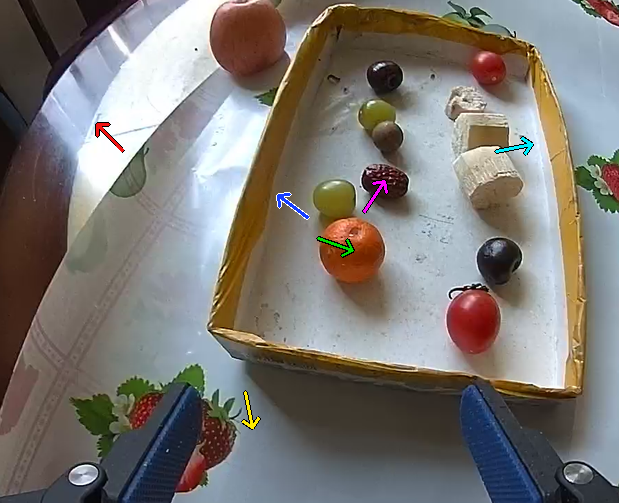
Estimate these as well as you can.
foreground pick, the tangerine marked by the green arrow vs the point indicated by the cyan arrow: tangerine marked by the green arrow
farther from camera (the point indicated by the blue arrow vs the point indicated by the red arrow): point indicated by the red arrow
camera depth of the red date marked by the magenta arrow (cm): 26.0
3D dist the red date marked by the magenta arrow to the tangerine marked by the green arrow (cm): 6.3
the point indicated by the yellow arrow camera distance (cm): 21.5
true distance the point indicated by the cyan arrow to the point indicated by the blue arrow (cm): 19.5
